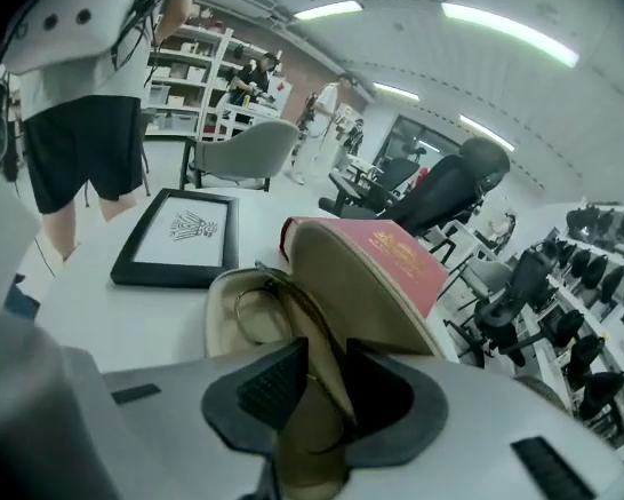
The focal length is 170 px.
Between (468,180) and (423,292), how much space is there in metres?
0.659

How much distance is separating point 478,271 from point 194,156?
84.47 inches

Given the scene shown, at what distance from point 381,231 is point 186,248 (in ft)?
0.939

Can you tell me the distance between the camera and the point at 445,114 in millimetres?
3034

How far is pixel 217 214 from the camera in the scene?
0.686 feet

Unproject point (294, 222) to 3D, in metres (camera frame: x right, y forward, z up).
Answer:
(-0.019, 0.186, 0.030)

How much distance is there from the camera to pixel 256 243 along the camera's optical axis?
0.694 ft

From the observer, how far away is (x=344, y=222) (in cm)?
26.0

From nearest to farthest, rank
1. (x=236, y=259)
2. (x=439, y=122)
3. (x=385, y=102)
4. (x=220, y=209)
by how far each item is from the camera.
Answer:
(x=236, y=259), (x=220, y=209), (x=439, y=122), (x=385, y=102)

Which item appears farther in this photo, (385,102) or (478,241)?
(385,102)

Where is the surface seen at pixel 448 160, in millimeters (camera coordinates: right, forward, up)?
(442, 431, 300)

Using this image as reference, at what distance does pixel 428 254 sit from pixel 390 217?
1.400ft

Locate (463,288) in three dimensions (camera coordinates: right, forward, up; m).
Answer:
(2.390, 2.100, -0.605)

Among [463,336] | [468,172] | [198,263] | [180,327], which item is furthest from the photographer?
[463,336]

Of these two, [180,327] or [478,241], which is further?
[478,241]

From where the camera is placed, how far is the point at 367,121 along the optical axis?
15.083 ft

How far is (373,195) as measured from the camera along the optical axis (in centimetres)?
161.5

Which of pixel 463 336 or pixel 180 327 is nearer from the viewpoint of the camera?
pixel 180 327

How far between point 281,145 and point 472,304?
2.996 metres

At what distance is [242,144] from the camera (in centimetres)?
58.5

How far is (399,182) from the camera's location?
1511 millimetres

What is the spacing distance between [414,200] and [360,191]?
3.928 feet

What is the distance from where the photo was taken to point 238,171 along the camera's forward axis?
0.670 metres
